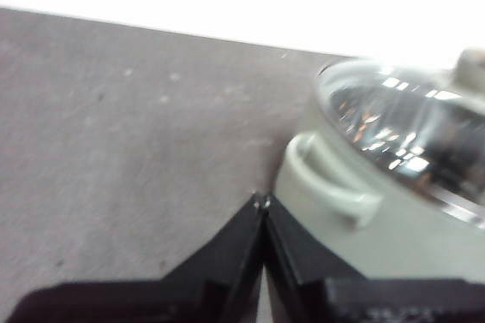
Is the lid @ (447,134) located at a straight-line distance of at most 0.13 m from the gripper's fingertips? Yes or no?
no

Looking through the camera, how would the lid @ (447,134) have to move, left/right, up/down and forward/back, to end up at the pot @ (426,194)? Answer in meters. Use signs: + is right and down and forward.
-0.097, +0.030, -0.181

